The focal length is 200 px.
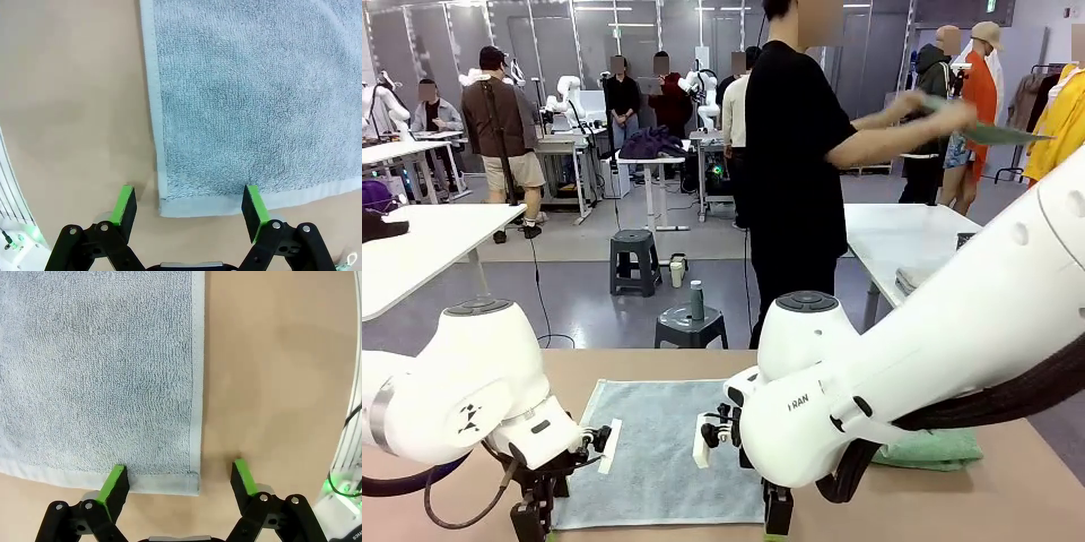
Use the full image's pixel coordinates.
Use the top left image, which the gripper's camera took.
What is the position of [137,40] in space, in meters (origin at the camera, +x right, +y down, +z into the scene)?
(-0.028, -0.062, 0.116)

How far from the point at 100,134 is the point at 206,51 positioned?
8.9 cm

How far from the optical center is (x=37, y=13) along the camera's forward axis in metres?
0.103

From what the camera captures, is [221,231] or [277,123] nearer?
[277,123]

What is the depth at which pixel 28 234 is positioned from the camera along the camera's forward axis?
0.334 m

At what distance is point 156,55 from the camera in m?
0.119

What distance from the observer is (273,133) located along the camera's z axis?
0.451 ft

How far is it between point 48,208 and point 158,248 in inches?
4.37

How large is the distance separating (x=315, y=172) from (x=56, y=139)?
0.212 meters

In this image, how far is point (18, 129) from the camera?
0.430 ft

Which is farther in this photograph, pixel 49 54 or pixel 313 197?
pixel 313 197

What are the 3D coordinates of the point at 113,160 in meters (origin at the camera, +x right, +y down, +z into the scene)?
(-0.050, 0.015, 0.142)

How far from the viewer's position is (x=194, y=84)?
126 mm

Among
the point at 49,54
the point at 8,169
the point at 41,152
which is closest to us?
the point at 49,54

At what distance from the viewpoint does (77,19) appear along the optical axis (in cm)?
10.9

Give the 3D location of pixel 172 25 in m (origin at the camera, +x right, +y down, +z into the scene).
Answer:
(-0.006, -0.070, 0.114)

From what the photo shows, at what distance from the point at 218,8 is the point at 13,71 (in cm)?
15.9

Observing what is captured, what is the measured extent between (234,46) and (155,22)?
0.170 ft

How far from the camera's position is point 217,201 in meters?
0.155

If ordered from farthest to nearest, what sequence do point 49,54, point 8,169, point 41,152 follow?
point 8,169 > point 41,152 > point 49,54

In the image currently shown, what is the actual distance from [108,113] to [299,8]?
0.505 feet

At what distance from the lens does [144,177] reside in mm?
146

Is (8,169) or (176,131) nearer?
(176,131)
